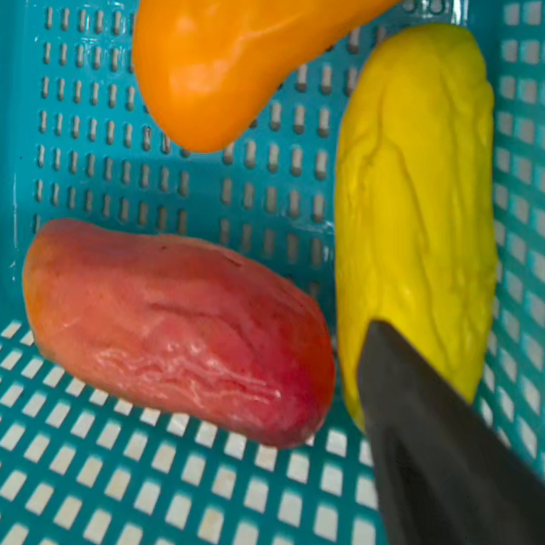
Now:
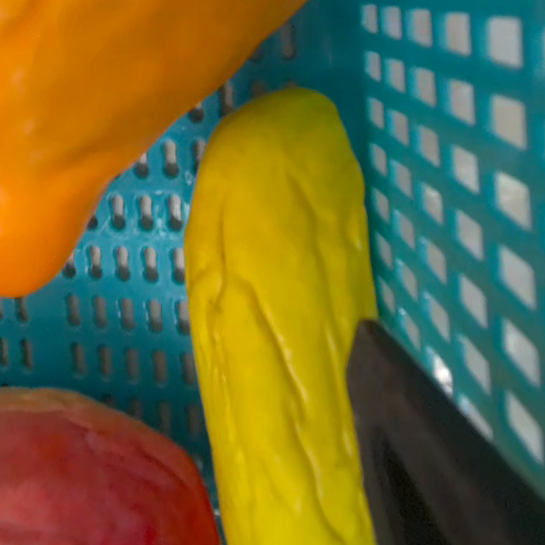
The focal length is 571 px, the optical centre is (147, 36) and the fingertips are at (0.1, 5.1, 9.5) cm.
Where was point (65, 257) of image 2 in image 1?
[242, 129]
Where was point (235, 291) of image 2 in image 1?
[386, 149]
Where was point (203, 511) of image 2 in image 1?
[324, 336]
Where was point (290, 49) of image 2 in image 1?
[439, 7]
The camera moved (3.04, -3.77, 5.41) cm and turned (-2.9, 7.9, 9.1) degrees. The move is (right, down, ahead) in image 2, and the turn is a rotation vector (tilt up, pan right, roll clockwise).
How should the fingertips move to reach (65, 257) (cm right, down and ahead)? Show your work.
In image 1: (242, 129)
Lens distortion: small
With the camera's turn undone = (242, 129) rotated by (2.9, -7.9, -9.1) degrees = (173, 89)
Parallax in y = 89 - 257 = -168 px
Pixels from centre = 89 - 36 = 53 px
Depth = (focal length · move down - pixels from centre · move ahead) / parallax = (571 · (-3.77) - 53 · 5.41) / (-168) = (-2152.67 - 286.73) / (-168) = -2439.4 / (-168) = 14.5 cm
Right of the camera ≈ -2.1 cm
Down from the camera ≈ 5.2 cm
From the fingertips = (right, down, depth) - fingertips = (-2.1, 5.2, 14.5) - (0.1, 5.1, 9.5) = (-2.2, 0.1, 5.0) cm
Would the fingertips close on that exact spot? no
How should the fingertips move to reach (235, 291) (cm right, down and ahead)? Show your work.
In image 1: (386, 149)
Lens distortion: small
With the camera's turn undone = (386, 149) rotated by (2.9, -7.9, -9.1) degrees = (309, 84)
Parallax in y = 84 - 291 = -207 px
Pixels from centre = 84 - 36 = 48 px
Depth = (focal length · move down - pixels from centre · move ahead) / parallax = (571 · (-3.77) - 48 · 5.41) / (-207) = (-2152.67 - 259.68) / (-207) = -2412.35 / (-207) = 11.7 cm
Right of the camera ≈ 1.8 cm
Down from the camera ≈ 4.8 cm
From the fingertips = (right, down, depth) - fingertips = (1.8, 4.8, 11.7) - (0.1, 5.1, 9.5) = (1.7, -0.3, 2.2) cm
Would the fingertips close on that exact spot? no
